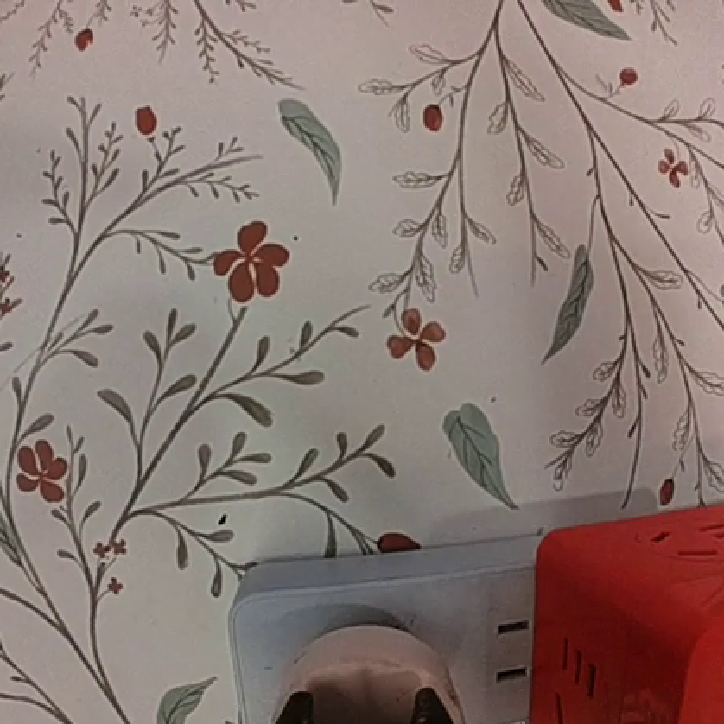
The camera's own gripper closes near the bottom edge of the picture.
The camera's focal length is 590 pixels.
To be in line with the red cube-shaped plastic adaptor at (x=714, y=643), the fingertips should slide 5.1 cm to the right.
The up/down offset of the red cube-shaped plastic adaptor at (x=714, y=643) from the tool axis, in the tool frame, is 2.7 cm up.
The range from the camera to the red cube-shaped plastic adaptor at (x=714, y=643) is 7.0 cm.
